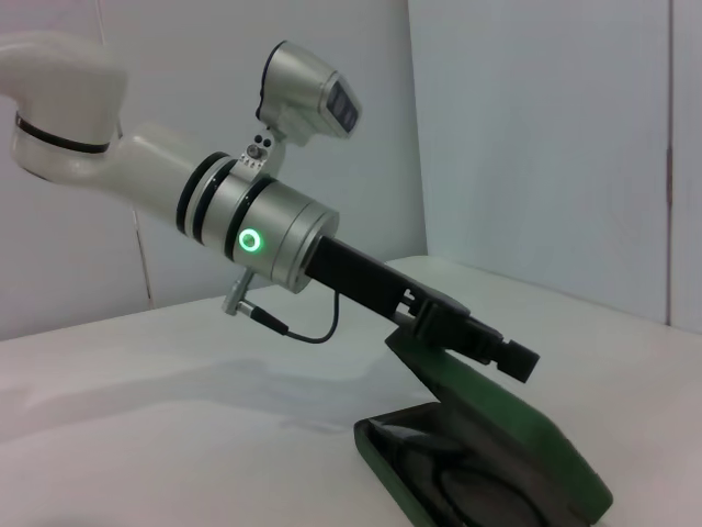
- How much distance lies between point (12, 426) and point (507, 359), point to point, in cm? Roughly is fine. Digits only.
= 39
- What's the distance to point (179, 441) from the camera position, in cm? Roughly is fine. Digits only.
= 49
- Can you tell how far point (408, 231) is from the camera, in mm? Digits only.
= 978
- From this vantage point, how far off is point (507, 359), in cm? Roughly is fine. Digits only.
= 38
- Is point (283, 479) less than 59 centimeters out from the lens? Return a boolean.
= true
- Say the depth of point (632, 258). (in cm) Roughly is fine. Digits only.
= 63
